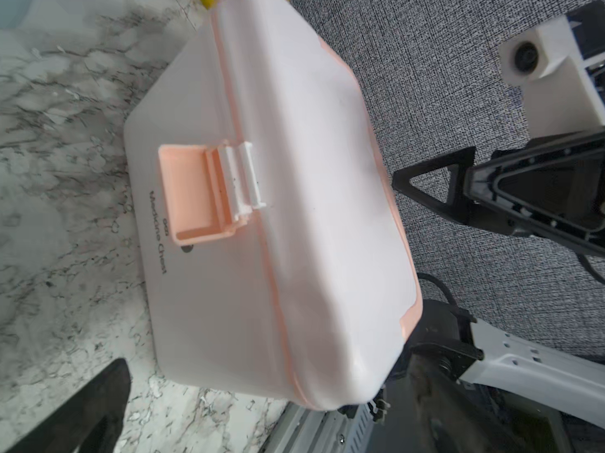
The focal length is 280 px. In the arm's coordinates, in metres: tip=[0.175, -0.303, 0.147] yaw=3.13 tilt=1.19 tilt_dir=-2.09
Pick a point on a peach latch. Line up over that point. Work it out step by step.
Peach latch: pixel (211, 189)
Spot straight below the gripper: (96, 368)
Gap right in the picture: about -0.012 m, after correcting for the viewing angle (in raw pixels, the point is right of the landing spot)
Gap up in the picture: about 0.072 m
Picture right, in the arm's axes = (cos(yaw), sin(yaw)) = (cos(3.13), sin(3.13)) = (-1.000, 0.012)
Picture up, in the arm's axes = (-sin(yaw), cos(yaw)) = (-0.012, -1.000)
Move = gap right * picture right + gap up * picture up = -0.012 * (-1.000, 0.012) + 0.072 * (-0.012, -1.000) = (0.011, -0.072) m
New position = tip + move = (0.175, -0.303) + (0.011, -0.072) = (0.186, -0.375) m
Length of the move = sqrt(0.011^2 + (-0.072)^2) = 0.073 m
Lined up before the move (within 0.02 m)? 0.073 >= 0.02, so no
